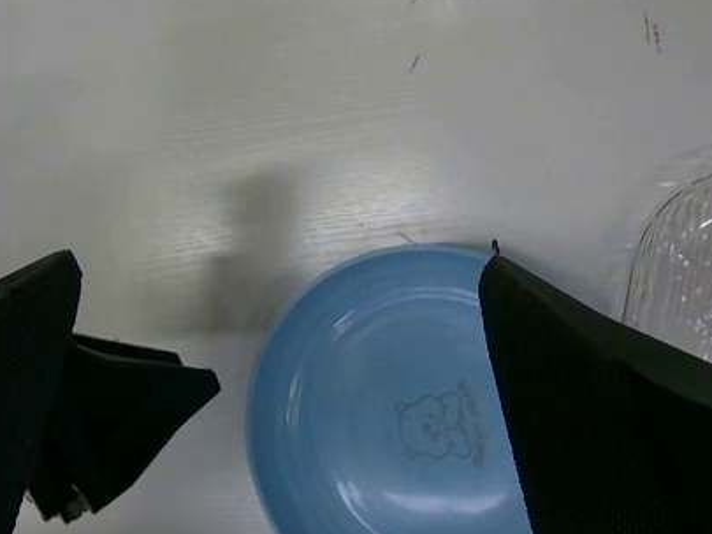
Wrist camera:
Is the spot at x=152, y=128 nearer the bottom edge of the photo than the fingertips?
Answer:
no
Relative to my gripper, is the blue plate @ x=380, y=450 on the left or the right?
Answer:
right
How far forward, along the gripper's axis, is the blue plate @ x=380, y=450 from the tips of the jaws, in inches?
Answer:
1.9
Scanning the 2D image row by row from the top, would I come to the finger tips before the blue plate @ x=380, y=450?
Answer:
yes
